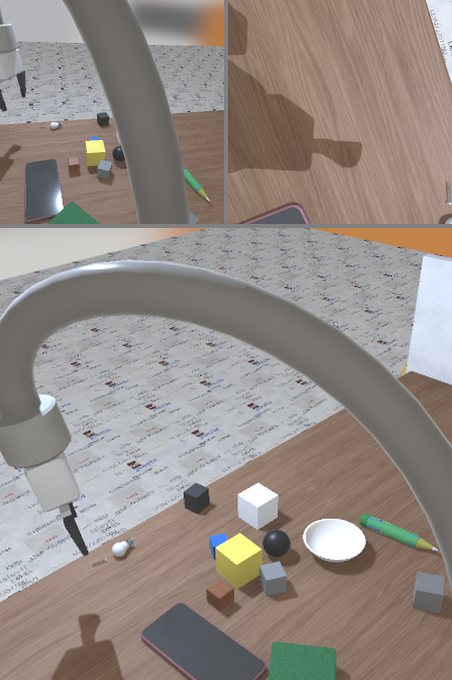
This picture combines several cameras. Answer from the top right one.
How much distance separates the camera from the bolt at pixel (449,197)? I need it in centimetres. 23.8
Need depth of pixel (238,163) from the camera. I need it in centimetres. 27.5
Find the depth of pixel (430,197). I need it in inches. 9.6
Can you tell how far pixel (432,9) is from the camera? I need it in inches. 42.6
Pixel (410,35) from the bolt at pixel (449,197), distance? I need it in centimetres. 15.7
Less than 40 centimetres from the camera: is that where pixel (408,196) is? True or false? True
